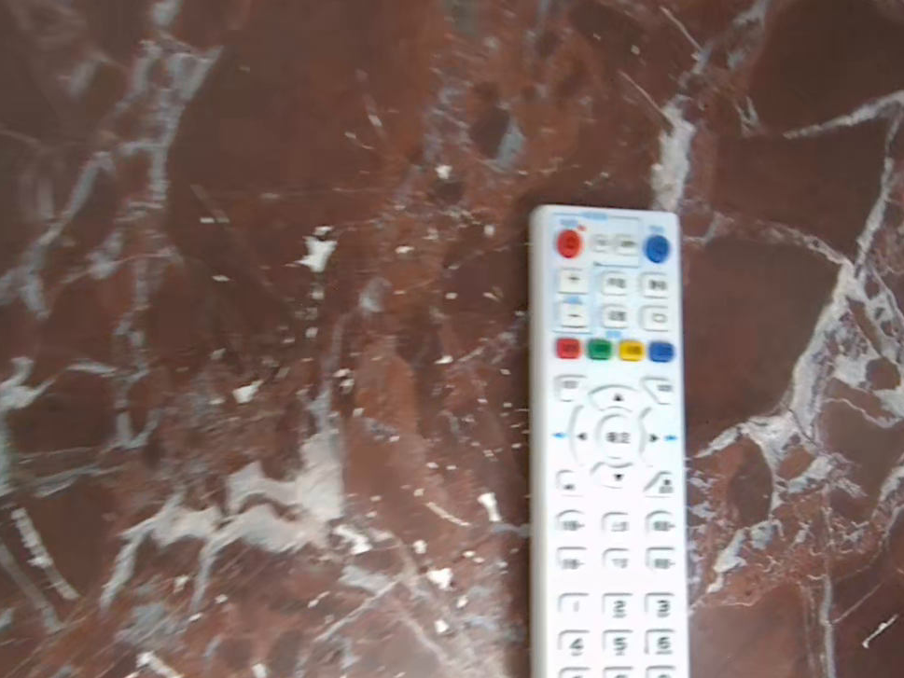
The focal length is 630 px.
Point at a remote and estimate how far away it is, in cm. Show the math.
Location: (615, 509)
Endpoints: (531, 515), (685, 512)
Size in pixels = √((685 - 531)² + (515 - 512)²) = 154 px
Actual size ≈ 5.1 cm
Depth = focal length × actual size / size in pixels = 630 × 5.1 / 154 = 20.9 cm
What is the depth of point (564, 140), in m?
0.225
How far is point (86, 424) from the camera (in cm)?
20.1
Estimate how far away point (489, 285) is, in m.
0.220
